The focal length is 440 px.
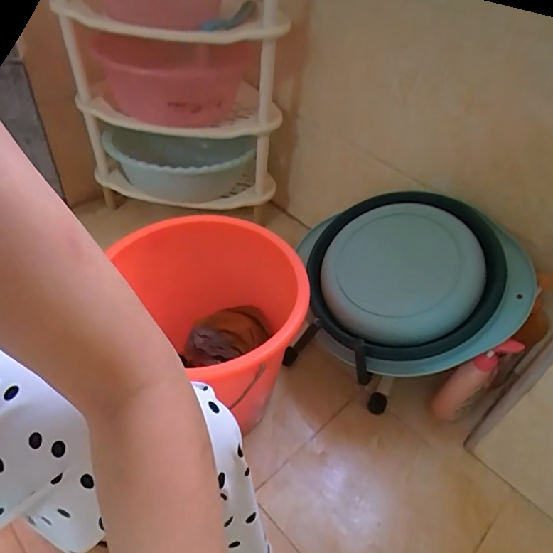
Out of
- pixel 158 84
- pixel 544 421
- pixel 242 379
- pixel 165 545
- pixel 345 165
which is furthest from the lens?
pixel 345 165

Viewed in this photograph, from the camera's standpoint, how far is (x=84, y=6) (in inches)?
32.88

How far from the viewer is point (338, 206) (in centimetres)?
110.2

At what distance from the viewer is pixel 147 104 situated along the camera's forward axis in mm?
895

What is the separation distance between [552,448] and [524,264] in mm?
293

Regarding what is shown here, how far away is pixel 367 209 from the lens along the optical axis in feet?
2.835

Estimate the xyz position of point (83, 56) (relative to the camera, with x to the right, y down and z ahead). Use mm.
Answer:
(-404, -461, 913)

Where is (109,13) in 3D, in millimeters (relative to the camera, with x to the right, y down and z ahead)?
(-311, -490, 813)

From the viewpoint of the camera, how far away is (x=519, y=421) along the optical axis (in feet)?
2.295

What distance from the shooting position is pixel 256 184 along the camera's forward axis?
3.571 feet

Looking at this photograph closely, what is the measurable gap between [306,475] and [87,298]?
641mm

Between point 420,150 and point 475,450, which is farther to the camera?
point 420,150

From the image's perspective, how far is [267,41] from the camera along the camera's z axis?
2.742ft

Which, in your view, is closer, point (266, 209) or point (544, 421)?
point (544, 421)

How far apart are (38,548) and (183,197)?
748 mm

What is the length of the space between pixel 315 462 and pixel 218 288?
1.158ft

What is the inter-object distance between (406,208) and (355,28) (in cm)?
32.1

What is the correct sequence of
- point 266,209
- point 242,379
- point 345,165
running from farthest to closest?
point 266,209 → point 345,165 → point 242,379

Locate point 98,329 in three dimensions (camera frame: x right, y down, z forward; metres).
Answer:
(-0.094, 0.028, 0.231)

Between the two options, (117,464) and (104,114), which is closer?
(117,464)

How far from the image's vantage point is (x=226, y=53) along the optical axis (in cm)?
97.1

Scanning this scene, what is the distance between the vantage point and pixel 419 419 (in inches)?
32.66

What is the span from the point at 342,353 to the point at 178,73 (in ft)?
2.252
